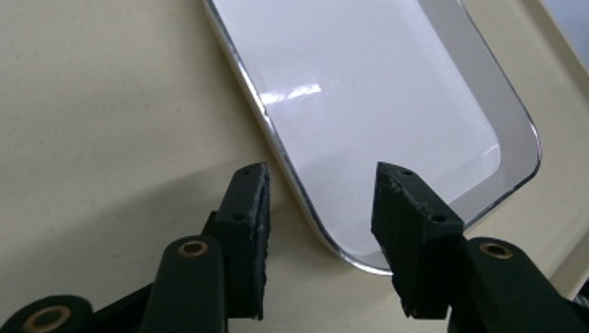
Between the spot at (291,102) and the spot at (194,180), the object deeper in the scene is the spot at (291,102).
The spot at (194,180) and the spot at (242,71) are 4.5 centimeters apart.
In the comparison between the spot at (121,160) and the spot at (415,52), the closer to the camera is the spot at (121,160).
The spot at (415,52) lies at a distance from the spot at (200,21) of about 12.5 centimeters.
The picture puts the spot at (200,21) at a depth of 15.1 centimeters.
